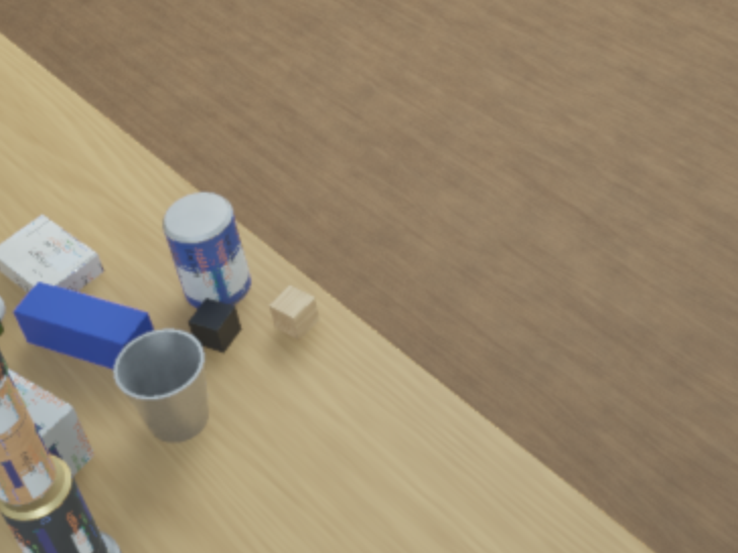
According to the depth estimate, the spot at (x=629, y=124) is 2.44 m from the camera.
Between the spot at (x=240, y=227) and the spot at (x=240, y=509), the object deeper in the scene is the spot at (x=240, y=227).
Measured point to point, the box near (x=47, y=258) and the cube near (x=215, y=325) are 0.25 m apart.
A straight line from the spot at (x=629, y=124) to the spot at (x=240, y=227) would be 1.16 m long.
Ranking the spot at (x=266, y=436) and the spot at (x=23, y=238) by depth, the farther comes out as the spot at (x=23, y=238).
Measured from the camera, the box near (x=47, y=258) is 1.44 m away.
